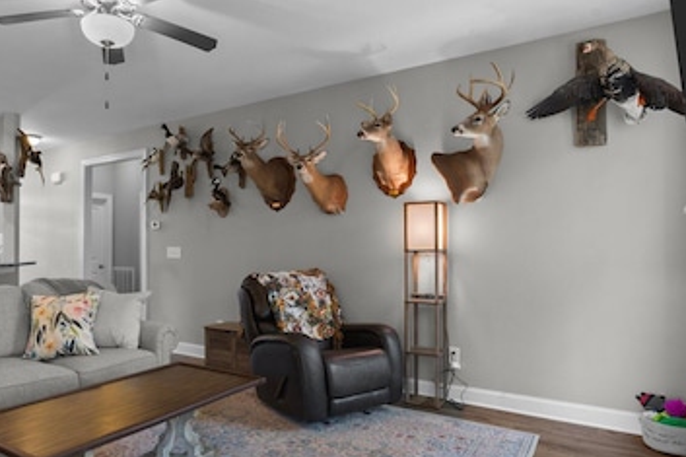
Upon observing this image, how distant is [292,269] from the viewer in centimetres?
440

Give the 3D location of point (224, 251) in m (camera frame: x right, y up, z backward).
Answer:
(-1.18, -0.24, -4.73)

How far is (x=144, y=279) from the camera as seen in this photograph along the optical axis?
513 centimetres

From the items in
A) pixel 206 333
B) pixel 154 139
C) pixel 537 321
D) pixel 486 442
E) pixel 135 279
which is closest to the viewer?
pixel 486 442

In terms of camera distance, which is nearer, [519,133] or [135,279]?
[519,133]

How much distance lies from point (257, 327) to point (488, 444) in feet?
5.04

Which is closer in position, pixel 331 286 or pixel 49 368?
pixel 49 368

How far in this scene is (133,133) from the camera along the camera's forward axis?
5.33 meters

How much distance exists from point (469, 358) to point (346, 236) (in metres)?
1.30

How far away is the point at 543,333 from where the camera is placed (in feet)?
11.5

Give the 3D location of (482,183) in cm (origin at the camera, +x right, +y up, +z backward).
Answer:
(90, 28, -362)

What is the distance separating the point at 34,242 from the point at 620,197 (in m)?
6.29

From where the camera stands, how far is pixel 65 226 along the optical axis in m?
5.77

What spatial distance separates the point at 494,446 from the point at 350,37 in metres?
2.64

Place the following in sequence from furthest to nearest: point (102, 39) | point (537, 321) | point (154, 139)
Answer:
point (154, 139) > point (537, 321) > point (102, 39)

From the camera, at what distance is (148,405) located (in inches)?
75.9

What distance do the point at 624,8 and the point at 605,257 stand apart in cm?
144

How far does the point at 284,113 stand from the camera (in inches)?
176

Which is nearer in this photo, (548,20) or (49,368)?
(49,368)

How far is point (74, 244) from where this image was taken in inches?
222

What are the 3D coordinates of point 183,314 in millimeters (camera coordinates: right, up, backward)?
(-1682, -900, -4937)

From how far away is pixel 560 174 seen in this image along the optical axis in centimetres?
352

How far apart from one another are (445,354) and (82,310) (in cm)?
250
